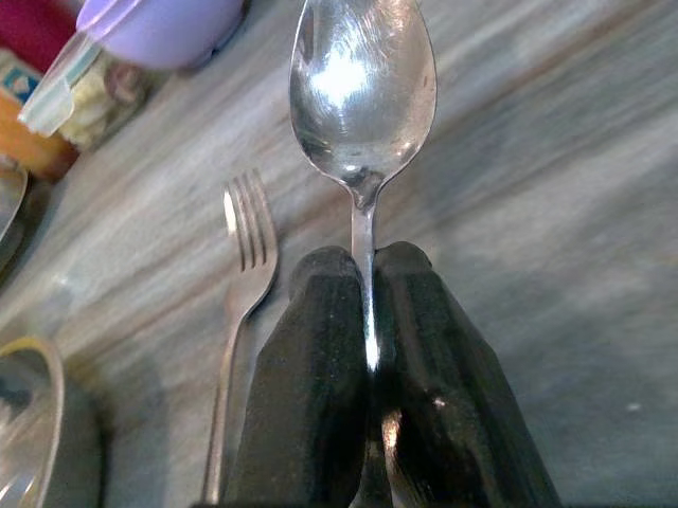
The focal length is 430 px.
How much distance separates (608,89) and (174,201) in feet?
0.618

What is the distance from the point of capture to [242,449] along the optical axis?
0.057 m

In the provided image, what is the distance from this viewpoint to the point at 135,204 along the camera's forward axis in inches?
9.70

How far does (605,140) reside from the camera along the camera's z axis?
99 mm

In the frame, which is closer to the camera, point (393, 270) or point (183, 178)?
point (393, 270)

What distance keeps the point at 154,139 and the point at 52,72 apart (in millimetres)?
114

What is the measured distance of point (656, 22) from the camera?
10.6 centimetres

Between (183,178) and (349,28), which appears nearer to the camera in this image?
(349,28)

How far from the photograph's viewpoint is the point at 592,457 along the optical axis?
0.235 feet

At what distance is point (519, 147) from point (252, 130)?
13.2 centimetres

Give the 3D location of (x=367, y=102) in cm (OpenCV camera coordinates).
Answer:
(0.7, -4.1, 12.0)

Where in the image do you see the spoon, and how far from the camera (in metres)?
[362, 95], 0.119 metres

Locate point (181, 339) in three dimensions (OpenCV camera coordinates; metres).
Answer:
(-0.058, 0.034, 0.155)

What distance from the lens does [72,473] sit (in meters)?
0.134

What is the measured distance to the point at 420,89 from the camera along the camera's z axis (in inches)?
4.72

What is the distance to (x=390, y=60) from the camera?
11.7 centimetres

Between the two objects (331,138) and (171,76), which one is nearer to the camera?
(331,138)

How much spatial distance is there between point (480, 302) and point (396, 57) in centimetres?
7.0
